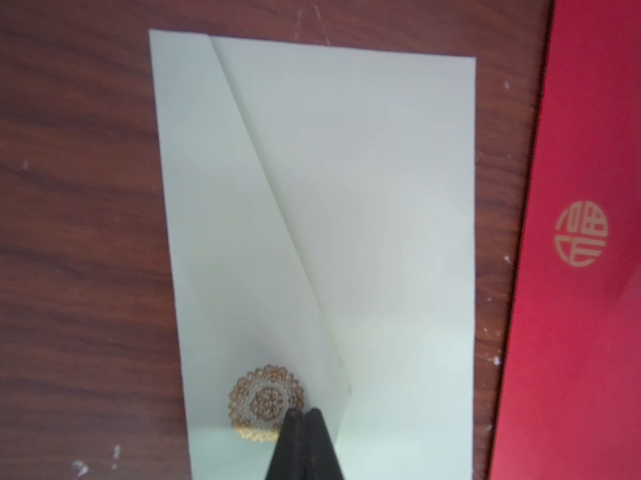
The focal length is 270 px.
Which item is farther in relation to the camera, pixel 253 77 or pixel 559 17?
pixel 559 17

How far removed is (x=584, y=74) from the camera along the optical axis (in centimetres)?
12.0

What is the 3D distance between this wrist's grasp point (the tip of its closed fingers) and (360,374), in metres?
0.03

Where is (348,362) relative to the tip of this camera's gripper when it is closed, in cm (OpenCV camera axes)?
(1.7, -1.5, 0.6)

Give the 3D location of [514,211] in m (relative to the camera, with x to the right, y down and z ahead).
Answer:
(0.077, -0.010, 0.116)

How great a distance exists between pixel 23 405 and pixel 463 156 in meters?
0.16

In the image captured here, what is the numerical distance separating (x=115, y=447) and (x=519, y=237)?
0.16 meters

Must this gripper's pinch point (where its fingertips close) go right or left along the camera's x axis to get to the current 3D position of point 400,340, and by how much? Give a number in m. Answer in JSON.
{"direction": "right", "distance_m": 0.037}

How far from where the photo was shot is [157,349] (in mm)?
80

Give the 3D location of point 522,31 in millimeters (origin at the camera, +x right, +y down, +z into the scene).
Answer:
(75, -73, 114)

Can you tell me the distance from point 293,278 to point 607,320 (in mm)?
146

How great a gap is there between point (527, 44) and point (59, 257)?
0.577 ft

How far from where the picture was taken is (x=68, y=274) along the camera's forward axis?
0.07 metres

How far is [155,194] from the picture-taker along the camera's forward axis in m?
0.08

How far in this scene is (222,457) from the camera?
0.09 meters

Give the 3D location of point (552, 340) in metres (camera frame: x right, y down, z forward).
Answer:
(0.099, 0.041, 0.121)

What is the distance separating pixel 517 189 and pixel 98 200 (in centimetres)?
14.9

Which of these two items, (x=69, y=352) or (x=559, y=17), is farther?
(x=559, y=17)

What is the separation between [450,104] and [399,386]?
10.0 cm

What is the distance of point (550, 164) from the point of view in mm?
118

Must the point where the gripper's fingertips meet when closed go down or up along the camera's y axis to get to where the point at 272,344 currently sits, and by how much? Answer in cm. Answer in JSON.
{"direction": "up", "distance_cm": 2.4}

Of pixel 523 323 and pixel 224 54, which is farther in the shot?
pixel 523 323

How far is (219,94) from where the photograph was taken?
0.277 ft

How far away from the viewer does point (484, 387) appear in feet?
0.38

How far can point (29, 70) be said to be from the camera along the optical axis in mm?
71
